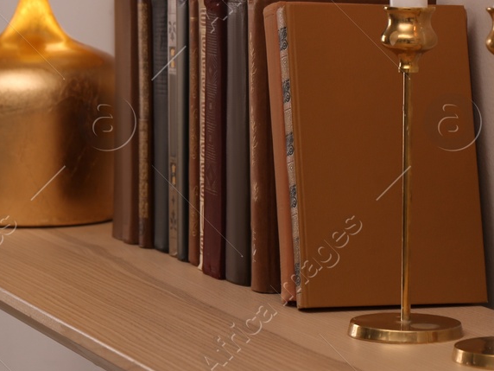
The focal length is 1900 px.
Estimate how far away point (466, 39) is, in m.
1.444
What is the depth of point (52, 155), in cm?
177.8
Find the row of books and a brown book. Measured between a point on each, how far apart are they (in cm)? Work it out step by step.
Row of books: at (293, 147), depth ≈ 137.7 cm
Brown book: at (367, 159), depth ≈ 138.6 cm
Difference in the image plane ≈ 5.5 cm
Depth difference = 138.6 − 137.7 = 0.9 cm
Total distance = √(difference in the image plane² + depth difference²) = √(5.5² + 0.9²) = 5.6 cm
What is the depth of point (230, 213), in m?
1.484
